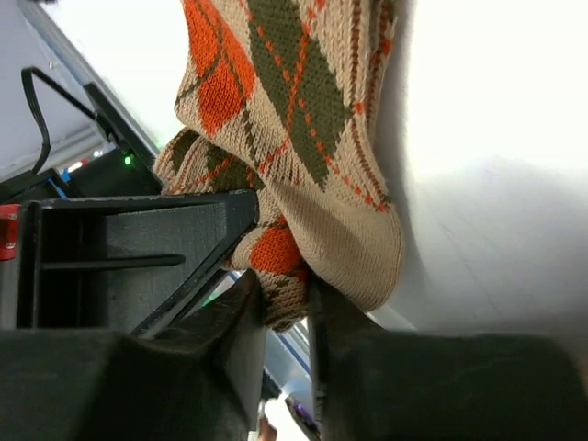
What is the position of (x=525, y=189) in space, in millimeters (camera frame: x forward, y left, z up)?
(65, -41, 5)

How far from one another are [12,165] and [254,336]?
0.635 metres

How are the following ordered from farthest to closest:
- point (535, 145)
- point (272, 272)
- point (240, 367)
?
1. point (272, 272)
2. point (240, 367)
3. point (535, 145)

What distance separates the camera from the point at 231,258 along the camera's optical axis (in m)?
0.130

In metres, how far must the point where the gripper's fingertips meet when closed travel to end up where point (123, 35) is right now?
0.160

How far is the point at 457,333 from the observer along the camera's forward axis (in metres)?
0.112

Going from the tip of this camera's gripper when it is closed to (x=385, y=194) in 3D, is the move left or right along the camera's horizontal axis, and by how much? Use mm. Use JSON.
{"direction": "right", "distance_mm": 27}

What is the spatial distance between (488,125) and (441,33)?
0.70 inches

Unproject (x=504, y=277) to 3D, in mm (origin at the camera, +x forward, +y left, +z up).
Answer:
(82, -47, -14)

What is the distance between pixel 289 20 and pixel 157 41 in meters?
0.118

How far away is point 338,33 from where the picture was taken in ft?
0.227

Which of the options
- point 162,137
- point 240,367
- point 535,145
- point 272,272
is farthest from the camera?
point 162,137

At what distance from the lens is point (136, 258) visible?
0.429 ft

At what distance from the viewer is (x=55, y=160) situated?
0.540 m

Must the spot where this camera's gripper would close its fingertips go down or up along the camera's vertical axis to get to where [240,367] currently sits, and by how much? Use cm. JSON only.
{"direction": "down", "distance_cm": 2.1}

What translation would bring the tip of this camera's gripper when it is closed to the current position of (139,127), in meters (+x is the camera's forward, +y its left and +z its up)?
(0.168, 0.138, 0.099)

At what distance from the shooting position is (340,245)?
10.4 cm

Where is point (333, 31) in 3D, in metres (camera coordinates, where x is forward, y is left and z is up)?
(0.070, -0.006, 0.036)

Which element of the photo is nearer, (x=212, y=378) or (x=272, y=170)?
(x=212, y=378)

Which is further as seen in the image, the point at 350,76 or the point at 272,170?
the point at 272,170

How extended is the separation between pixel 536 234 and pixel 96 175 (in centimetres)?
33.8

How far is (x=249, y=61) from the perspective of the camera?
0.095m

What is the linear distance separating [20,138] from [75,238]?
564mm

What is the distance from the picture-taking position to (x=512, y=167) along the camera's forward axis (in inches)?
2.55

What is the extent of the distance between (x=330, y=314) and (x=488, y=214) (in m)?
0.041

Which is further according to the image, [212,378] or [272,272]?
[272,272]

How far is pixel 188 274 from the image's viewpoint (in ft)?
0.428
